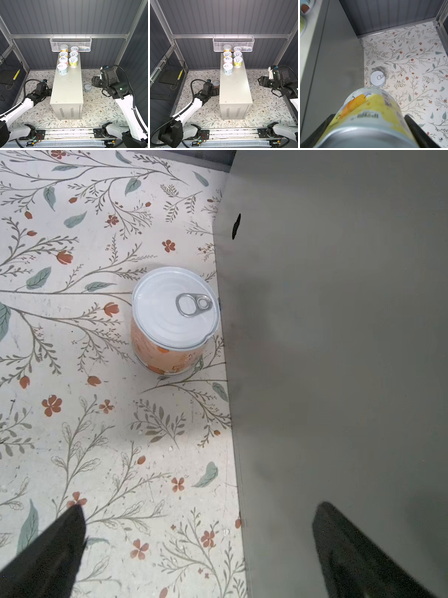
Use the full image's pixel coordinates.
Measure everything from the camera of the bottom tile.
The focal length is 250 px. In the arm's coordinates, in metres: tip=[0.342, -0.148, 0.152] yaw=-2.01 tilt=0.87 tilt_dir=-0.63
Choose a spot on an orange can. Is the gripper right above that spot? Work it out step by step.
Orange can: at (174, 321)
Going straight down, the gripper lands at: (161, 499)
Error right in the picture ≈ -0.002 m
Error up in the picture ≈ 0.129 m
Picture right, in the arm's axes = (cos(yaw), sin(yaw)) = (cos(-2.01), sin(-2.01)) = (-0.425, -0.905)
Picture up, in the arm's axes = (-sin(yaw), cos(yaw)) = (0.905, -0.425)
Move = error right · picture right + error up · picture up = -0.002 · (-0.425, -0.905) + 0.129 · (0.905, -0.425) = (0.118, -0.053) m
Goal = tip + move = (0.342, -0.148) + (0.118, -0.053) = (0.460, -0.201) m
Distance to move = √(0.118² + (-0.053)²) = 0.129 m
Lined up (within 0.02 m)? 0.129 ≥ 0.02, so no
